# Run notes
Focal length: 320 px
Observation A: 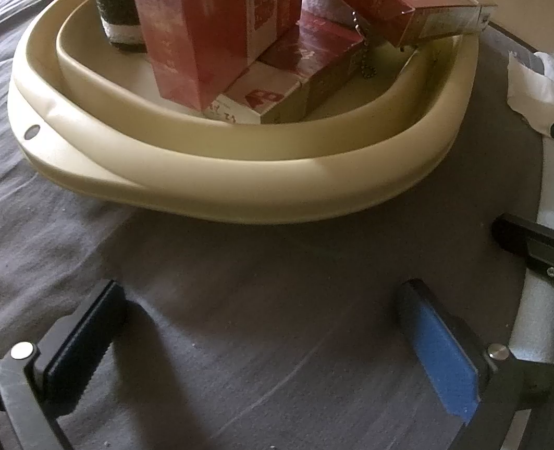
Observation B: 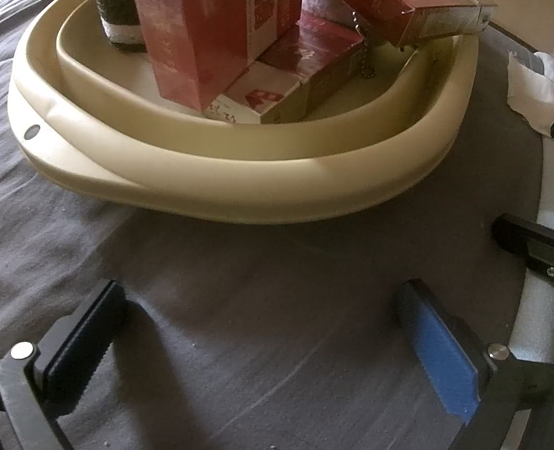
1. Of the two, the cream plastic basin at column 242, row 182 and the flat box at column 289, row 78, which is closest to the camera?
cream plastic basin
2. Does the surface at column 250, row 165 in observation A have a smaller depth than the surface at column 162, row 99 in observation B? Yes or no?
Yes
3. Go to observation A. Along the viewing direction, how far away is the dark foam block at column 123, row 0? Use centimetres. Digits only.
10.4
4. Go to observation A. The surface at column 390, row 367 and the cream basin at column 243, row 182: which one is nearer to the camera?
cream basin at column 243, row 182
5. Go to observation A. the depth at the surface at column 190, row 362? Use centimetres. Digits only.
10.1
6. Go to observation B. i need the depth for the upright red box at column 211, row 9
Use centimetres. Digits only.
8.5
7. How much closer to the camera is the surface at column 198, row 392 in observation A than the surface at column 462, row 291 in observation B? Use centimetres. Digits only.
2.2
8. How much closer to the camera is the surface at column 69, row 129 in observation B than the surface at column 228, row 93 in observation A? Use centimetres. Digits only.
3.5
